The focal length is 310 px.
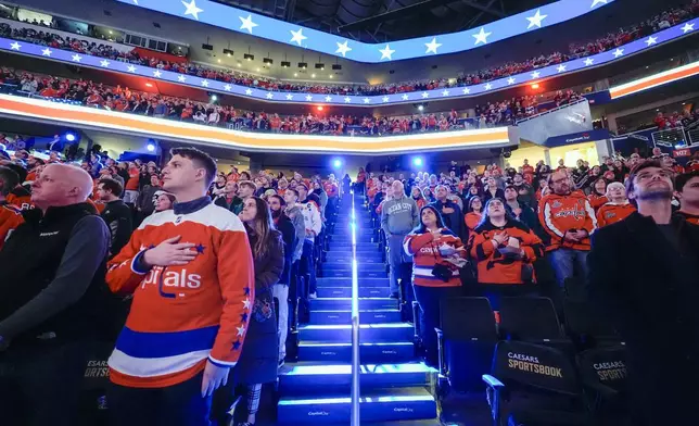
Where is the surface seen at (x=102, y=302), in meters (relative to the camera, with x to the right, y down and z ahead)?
(-1.36, 0.49, 1.70)

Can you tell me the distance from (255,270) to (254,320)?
37cm

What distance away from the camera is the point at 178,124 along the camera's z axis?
1452 centimetres

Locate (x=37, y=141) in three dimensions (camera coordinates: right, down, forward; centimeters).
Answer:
(-1275, -290, 1260)

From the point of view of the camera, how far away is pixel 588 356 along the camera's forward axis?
75.9 inches

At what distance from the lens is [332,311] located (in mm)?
3883

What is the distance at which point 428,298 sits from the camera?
310 centimetres

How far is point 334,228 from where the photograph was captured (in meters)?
7.98

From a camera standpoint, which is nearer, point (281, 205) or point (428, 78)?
point (281, 205)

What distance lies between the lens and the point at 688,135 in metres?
10.7

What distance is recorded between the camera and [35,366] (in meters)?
1.46

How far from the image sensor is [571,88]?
1845 centimetres

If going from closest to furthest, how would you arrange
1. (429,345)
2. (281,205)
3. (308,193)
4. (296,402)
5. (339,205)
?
(296,402) → (429,345) → (281,205) → (308,193) → (339,205)

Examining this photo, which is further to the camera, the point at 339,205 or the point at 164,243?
the point at 339,205

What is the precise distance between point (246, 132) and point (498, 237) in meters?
15.3

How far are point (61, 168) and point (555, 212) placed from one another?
14.9ft

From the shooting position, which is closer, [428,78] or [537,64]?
[537,64]

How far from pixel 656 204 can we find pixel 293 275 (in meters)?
3.05

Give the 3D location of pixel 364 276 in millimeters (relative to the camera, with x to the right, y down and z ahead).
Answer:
(249, 1077, 5234)

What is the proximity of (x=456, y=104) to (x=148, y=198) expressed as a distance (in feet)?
65.8

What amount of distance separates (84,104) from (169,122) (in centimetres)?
307

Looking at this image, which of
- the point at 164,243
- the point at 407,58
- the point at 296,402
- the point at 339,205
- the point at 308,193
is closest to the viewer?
the point at 164,243

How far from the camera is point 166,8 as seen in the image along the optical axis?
50.4 ft
